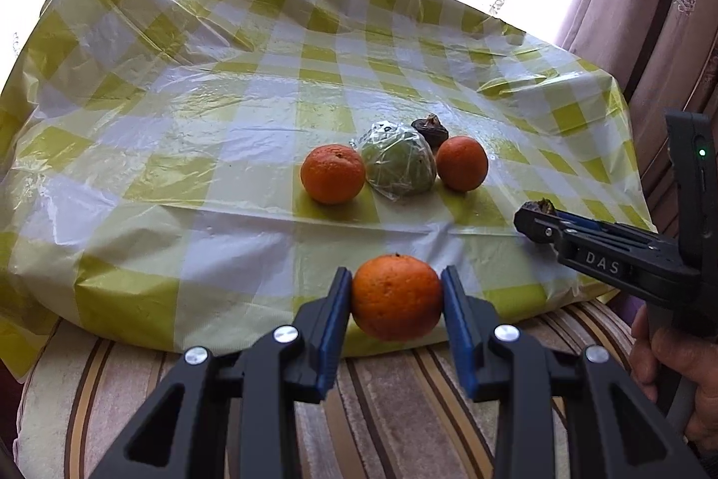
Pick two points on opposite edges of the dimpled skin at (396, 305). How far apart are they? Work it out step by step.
True size ≈ 3.3 cm
Edge pixels: (395, 341), (399, 254)
Size in pixels = √((399 − 395)² + (341 − 254)²) = 87 px
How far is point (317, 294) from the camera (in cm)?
14.7
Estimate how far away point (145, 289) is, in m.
0.100
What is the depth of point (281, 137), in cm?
23.9
